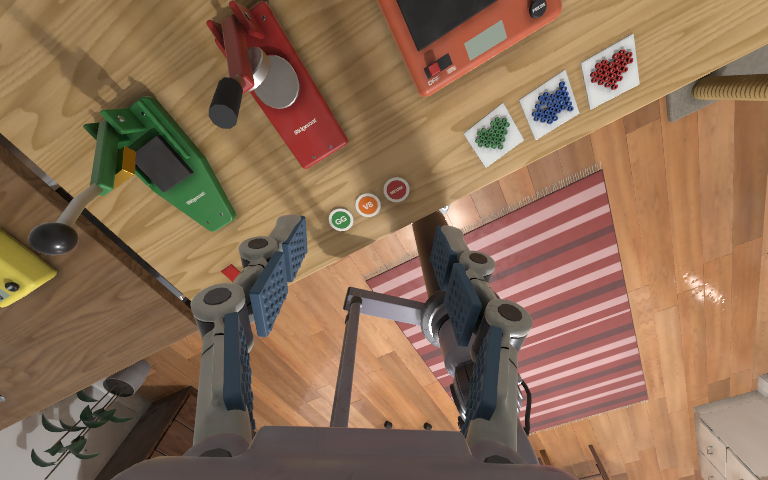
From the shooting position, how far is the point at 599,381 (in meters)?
2.024

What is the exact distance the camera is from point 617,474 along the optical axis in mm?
2672

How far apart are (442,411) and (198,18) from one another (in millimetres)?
2549

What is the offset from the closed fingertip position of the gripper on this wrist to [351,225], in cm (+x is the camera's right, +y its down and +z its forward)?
(-6.1, -3.7, 44.5)

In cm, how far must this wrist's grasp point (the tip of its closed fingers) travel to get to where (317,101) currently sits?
41.0

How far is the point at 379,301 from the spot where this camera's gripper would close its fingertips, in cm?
43.5

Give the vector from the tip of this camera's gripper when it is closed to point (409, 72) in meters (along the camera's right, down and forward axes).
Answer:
(0.047, -0.268, 0.298)

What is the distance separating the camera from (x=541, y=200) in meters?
1.381

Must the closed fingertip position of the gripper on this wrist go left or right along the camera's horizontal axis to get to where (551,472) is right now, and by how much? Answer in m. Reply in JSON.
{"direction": "right", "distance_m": 0.034}

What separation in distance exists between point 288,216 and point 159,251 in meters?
0.655

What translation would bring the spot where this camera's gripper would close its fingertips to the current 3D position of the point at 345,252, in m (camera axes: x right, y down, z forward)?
(-0.078, 0.021, 0.480)

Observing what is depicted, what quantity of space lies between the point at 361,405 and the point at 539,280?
158.5 centimetres

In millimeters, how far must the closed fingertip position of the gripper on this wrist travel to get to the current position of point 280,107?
416

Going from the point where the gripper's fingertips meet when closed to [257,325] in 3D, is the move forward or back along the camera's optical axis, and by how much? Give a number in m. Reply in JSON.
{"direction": "back", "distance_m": 0.039}

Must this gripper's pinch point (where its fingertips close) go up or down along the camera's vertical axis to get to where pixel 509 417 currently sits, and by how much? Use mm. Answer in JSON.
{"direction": "down", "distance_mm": 38}

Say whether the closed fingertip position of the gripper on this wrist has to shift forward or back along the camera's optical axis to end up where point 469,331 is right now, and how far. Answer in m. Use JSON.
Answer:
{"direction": "back", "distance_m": 0.036}

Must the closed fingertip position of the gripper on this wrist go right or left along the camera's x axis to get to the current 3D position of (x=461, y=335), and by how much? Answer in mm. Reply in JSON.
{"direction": "right", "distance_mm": 36}

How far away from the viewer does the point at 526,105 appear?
0.482 meters

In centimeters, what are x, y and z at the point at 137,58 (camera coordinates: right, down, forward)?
(-39.6, -29.2, 45.1)

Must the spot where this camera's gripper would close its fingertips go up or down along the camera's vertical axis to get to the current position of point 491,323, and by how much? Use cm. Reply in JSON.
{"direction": "down", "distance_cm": 2.1}
